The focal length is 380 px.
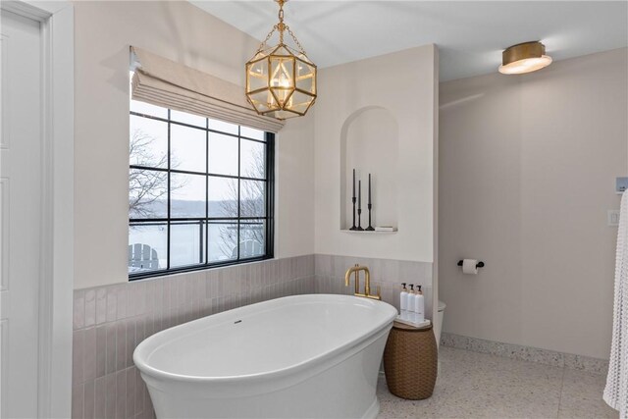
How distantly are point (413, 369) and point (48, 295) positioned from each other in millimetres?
2176

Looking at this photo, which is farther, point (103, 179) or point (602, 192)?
point (602, 192)

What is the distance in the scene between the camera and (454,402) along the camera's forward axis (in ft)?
8.43

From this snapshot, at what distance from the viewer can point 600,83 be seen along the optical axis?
302 centimetres

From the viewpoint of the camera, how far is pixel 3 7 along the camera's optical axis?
1607 millimetres

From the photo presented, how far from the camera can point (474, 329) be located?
353 cm

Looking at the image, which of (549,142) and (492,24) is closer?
(492,24)

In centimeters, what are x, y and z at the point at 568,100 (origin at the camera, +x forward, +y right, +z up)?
(314, 210, 90)

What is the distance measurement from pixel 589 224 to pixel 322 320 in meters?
2.28

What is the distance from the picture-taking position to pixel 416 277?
115 inches

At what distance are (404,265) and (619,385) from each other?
4.63ft

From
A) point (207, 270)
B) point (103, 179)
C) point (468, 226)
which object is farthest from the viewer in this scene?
point (468, 226)

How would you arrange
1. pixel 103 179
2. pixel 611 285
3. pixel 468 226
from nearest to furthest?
pixel 103 179
pixel 611 285
pixel 468 226

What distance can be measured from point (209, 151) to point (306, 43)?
1127mm

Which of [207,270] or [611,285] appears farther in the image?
[611,285]

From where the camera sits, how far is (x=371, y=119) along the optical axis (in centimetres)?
328

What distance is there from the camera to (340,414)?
208 centimetres

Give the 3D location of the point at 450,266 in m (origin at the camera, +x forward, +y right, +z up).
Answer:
(3.66, 1.31, -0.55)

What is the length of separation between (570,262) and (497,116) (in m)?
1.39

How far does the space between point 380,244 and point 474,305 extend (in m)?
1.20

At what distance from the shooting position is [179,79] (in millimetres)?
2188

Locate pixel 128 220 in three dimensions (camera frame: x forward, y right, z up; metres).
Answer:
(2.03, -0.99, -0.06)

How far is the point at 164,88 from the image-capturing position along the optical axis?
6.91ft
